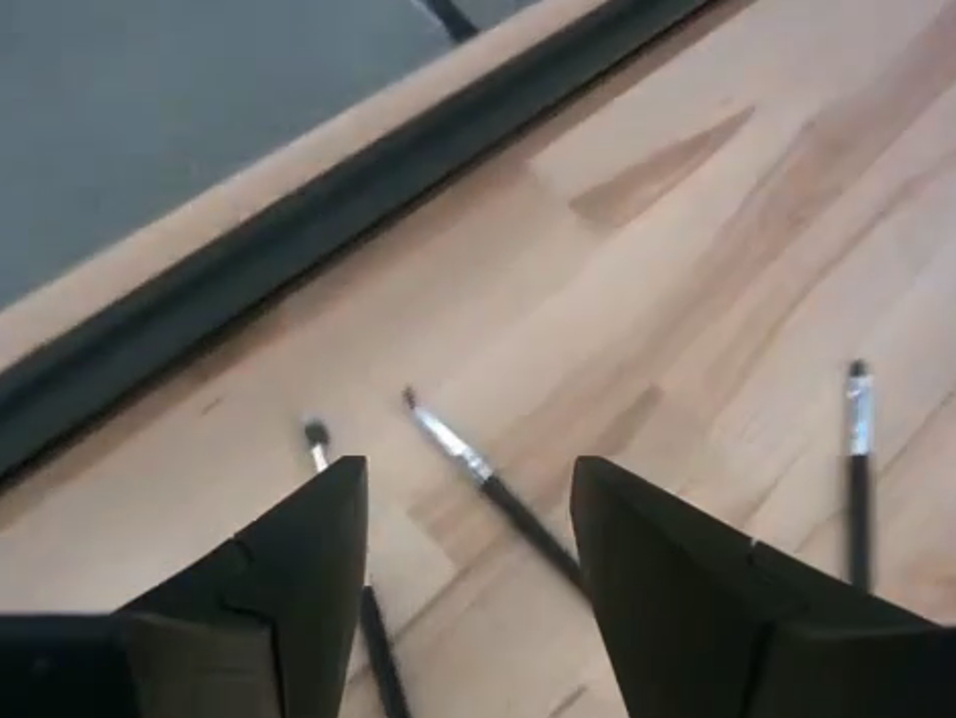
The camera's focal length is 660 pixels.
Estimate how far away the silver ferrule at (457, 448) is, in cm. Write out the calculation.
Actual size ~ 3.1 cm
Edges: (412, 407), (488, 477)
Apparent size = sqrt((488 - 412)**2 + (477 - 407)**2) = 103 px
Depth = focal length * actual size / apparent size = 660 * 3.1 / 103 = 19.9 cm
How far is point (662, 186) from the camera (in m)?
0.244
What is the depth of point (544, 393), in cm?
20.7
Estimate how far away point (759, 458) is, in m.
0.214
